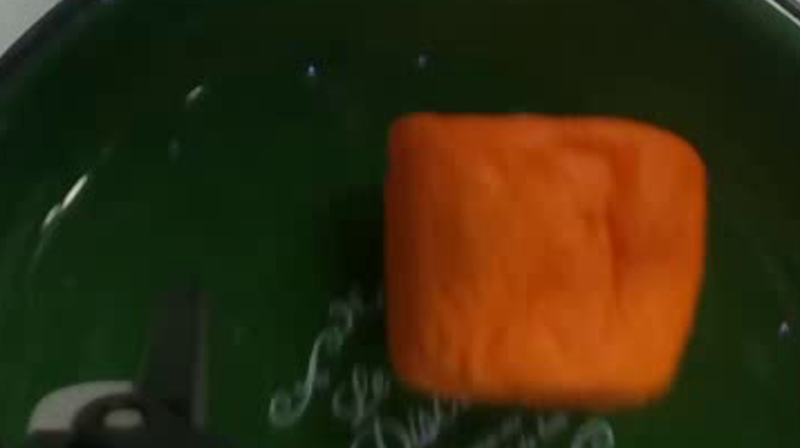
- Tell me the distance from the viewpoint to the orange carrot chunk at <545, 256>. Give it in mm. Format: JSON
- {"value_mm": 244}
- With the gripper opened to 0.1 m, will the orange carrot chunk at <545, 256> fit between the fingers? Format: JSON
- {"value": true}
